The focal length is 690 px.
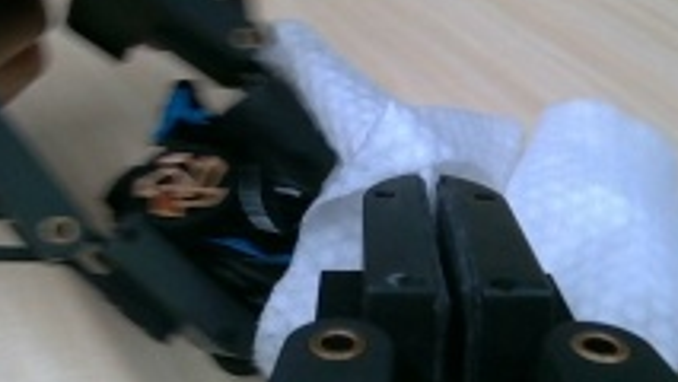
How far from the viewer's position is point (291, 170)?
141 mm

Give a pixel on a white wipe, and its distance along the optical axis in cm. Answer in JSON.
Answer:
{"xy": [593, 195], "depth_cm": 11.2}

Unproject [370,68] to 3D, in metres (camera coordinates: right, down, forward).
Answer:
(0.012, -0.044, 0.248)

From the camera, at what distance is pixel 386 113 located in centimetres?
11.6

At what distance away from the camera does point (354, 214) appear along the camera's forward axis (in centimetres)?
10.7

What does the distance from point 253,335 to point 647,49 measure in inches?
7.22

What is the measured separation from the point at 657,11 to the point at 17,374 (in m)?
0.24

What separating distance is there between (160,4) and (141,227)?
4.7 cm

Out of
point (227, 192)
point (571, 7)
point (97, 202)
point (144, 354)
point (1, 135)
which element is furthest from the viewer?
point (571, 7)

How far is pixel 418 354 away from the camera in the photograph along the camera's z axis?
7.4 cm

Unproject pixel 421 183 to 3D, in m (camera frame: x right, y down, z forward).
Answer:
(0.013, -0.001, 0.105)

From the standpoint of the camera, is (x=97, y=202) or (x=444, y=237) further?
(x=97, y=202)

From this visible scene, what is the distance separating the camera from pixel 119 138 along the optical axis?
237 millimetres

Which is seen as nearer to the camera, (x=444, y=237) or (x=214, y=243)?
(x=444, y=237)

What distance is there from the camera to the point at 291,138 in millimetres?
139

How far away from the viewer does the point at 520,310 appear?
0.07m

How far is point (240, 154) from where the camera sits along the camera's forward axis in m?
0.14
